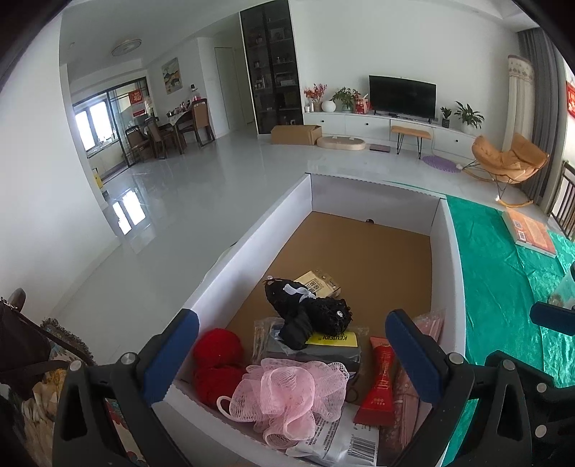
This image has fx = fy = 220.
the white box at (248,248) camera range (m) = 0.30
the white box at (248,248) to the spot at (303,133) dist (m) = 2.78
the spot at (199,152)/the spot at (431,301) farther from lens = spot at (199,152)
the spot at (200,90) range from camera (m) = 3.25
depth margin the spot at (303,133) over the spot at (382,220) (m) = 2.20
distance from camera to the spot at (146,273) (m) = 1.38
